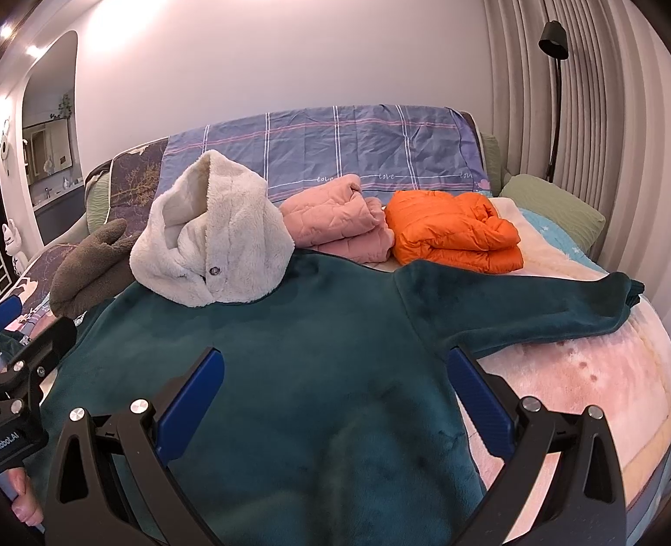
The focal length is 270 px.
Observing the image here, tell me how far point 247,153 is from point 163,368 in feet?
3.442

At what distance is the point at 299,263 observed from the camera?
40.6 cm

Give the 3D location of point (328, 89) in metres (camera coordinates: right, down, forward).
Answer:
(-0.036, -0.927, 1.116)

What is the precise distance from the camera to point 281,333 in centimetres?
30.9

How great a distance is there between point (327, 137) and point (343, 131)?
0.256ft

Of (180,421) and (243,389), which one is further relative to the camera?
(243,389)

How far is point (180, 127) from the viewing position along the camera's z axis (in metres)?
1.121

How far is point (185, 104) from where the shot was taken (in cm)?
106.6

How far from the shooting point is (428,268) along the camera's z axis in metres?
0.330

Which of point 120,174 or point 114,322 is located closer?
point 114,322

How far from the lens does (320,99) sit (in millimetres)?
1138

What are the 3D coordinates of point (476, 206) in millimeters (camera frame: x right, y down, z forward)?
(259, -120, 428)

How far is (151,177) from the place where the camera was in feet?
3.527

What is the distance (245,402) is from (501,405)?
0.758 ft

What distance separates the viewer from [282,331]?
312mm

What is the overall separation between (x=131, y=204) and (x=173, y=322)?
1.206 meters

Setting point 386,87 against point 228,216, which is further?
point 386,87

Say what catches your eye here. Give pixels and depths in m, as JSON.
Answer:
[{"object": "green pillow", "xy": [554, 207], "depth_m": 0.750}, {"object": "large dark teal fleece garment", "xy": [323, 363], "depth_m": 0.260}, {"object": "cream fluffy hooded jacket", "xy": [215, 254], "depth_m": 0.343}, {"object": "folded orange puffer", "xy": [454, 233], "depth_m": 0.374}, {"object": "folded pink quilted jacket", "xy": [341, 224], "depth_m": 0.404}]
